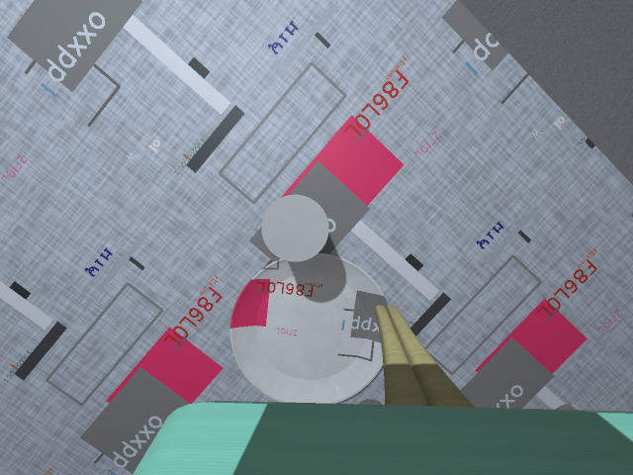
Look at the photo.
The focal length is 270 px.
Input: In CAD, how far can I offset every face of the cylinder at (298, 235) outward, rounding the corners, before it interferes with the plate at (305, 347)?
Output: 0.008 meters
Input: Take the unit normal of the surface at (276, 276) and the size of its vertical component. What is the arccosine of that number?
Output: 25°
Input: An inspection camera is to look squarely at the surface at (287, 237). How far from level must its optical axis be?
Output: 90°
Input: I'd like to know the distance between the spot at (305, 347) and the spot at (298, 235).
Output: 0.151 meters
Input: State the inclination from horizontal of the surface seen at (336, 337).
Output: 0°
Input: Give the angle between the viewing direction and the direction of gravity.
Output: 7°
